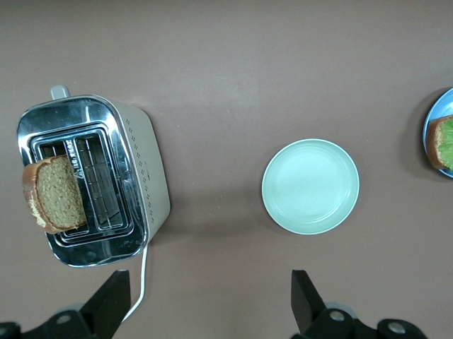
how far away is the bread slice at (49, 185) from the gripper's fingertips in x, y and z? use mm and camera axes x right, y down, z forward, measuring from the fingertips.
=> (-233, -45, 205)
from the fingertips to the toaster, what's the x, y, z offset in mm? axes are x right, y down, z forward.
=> (-161, -112, 218)
